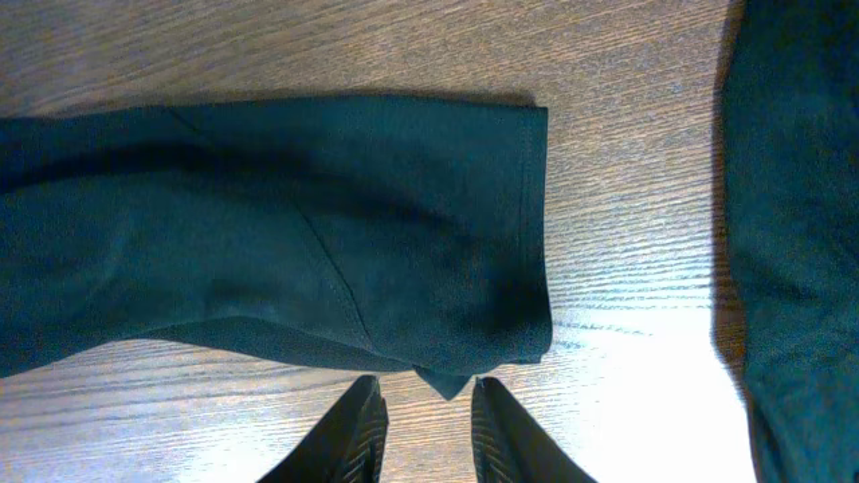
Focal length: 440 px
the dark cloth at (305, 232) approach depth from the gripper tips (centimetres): 12.1
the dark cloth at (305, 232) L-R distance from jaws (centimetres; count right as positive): -5.9
